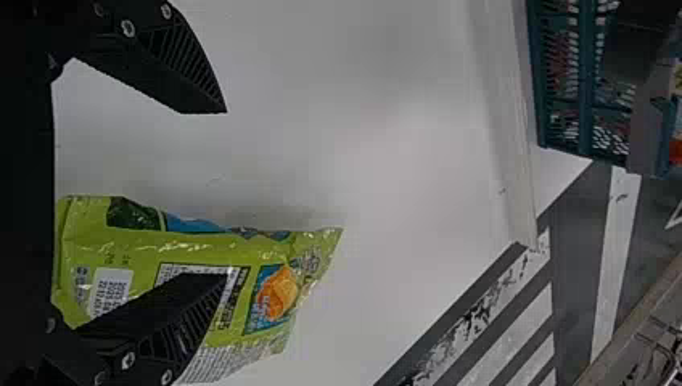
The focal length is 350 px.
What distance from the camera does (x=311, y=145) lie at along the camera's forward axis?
1.091ft

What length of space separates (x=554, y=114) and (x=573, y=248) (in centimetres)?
301.7

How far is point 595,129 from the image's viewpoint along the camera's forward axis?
19.10 inches

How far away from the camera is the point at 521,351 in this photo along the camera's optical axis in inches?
127.58

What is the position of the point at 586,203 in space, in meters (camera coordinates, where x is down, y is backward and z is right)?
(0.095, -2.740, 1.895)

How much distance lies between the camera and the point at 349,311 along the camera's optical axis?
0.454 metres

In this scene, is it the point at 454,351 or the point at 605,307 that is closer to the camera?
the point at 454,351

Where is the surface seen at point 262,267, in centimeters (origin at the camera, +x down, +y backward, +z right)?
(6.1, -28.0, -6.7)

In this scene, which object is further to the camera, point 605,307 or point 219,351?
point 605,307

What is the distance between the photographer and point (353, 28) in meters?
0.312

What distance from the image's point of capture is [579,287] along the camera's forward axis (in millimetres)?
3463

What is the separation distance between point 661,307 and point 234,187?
25.028 ft

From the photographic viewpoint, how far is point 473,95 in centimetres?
43.2

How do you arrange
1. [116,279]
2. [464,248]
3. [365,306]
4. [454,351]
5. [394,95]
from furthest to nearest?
1. [454,351]
2. [464,248]
3. [365,306]
4. [394,95]
5. [116,279]

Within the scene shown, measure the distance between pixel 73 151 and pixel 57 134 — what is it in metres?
0.014

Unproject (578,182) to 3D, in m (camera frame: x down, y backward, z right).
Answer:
(-0.065, -2.508, 1.676)

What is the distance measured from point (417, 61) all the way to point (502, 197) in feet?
0.978

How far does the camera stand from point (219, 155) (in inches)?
11.31

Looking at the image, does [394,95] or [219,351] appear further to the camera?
[394,95]

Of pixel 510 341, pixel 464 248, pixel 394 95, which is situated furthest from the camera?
pixel 510 341

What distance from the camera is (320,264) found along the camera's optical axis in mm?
339

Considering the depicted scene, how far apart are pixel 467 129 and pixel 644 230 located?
4862 mm

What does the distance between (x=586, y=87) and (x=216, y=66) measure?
1.411 ft
